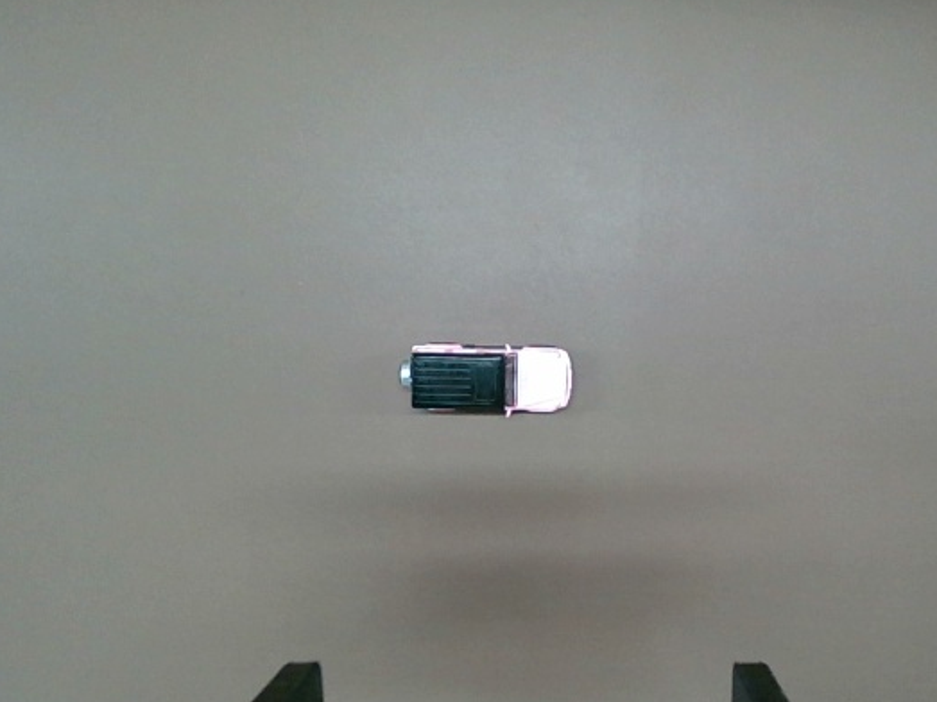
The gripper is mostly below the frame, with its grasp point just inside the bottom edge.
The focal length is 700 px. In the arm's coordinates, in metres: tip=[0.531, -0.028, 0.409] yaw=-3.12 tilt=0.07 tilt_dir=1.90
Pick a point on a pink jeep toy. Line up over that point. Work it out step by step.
Pink jeep toy: pixel (488, 380)
Going straight down, the gripper lands at: (550, 413)
Error right in the image ≈ -0.045 m
Error up in the image ≈ 0.031 m
Image right, in the arm's axes = (cos(yaw), sin(yaw)) = (cos(-3.12), sin(-3.12)) = (-1.000, -0.022)
Image up, in the arm's axes = (-sin(yaw), cos(yaw)) = (0.022, -1.000)
Move = error right · image right + error up · image up = -0.045 · (-1.000, -0.022) + 0.031 · (0.022, -1.000) = (0.046, -0.030) m
New position = tip + move = (0.531, -0.028) + (0.046, -0.030) = (0.577, -0.058) m
Length of the move = √(0.046² + (-0.030)²) = 0.055 m
Lined up already (within 0.02 m)? 0.055 ≥ 0.02, so no
